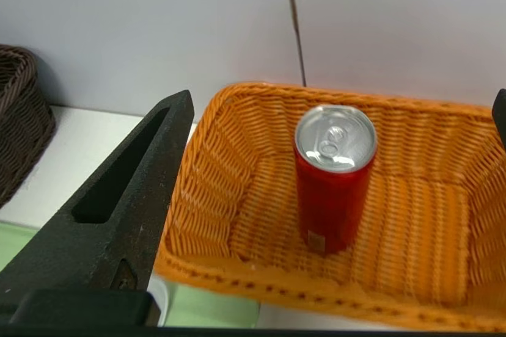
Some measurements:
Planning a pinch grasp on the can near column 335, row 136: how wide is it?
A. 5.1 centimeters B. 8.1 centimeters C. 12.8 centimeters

A

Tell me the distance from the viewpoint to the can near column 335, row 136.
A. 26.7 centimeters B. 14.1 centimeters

A

